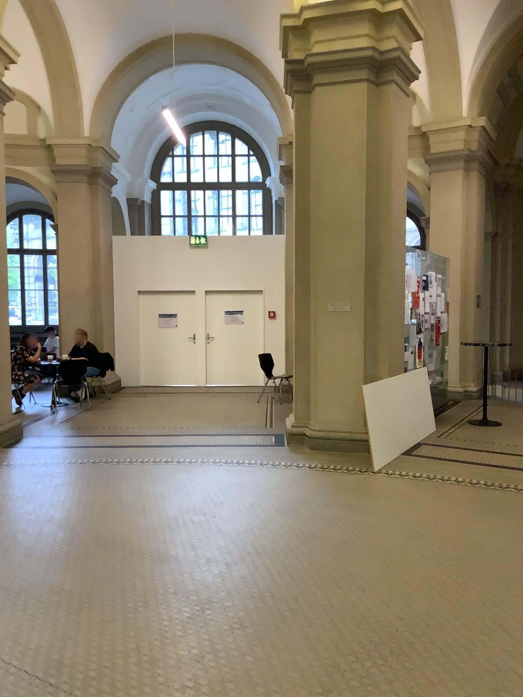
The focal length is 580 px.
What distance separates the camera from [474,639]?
8.86 ft

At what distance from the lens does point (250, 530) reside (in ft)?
13.2

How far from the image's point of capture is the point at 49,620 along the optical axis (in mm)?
2871

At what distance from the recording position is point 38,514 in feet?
14.3

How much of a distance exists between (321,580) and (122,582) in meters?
1.13

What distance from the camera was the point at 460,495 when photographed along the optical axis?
476 centimetres

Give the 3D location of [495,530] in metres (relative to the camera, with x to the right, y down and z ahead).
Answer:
(1.62, 1.28, 4.03)

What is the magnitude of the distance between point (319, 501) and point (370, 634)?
1.90 meters

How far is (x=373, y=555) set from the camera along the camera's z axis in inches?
143

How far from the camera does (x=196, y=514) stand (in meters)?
4.35

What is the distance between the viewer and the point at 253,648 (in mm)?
2645

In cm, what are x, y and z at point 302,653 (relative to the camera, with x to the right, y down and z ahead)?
(18, 138, 260)

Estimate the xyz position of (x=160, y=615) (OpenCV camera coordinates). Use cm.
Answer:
(-51, 136, 293)

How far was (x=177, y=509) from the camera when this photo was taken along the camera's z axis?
4.47 meters
